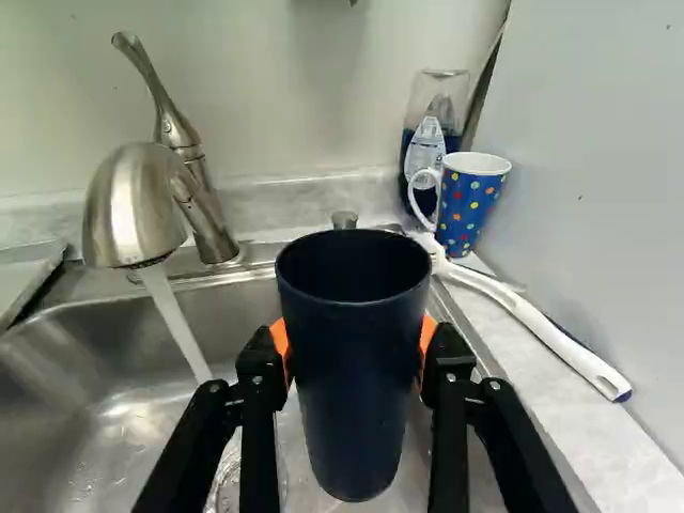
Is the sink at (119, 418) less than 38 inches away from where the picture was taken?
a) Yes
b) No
a
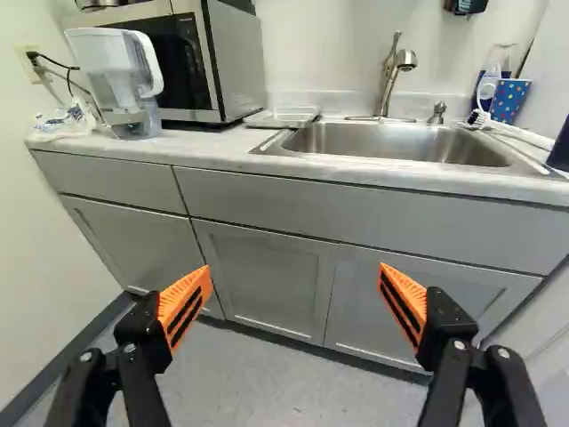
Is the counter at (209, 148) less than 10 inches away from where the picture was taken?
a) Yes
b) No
b
